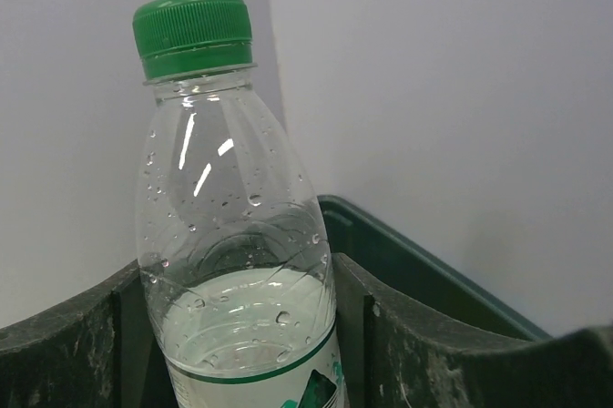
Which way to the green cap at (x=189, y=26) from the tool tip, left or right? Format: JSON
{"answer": "left"}
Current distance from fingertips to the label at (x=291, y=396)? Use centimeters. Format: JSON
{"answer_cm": 5.3}
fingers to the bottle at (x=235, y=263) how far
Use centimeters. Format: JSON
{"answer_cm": 4.3}
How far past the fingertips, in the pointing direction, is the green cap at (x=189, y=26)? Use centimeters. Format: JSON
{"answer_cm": 1.8}
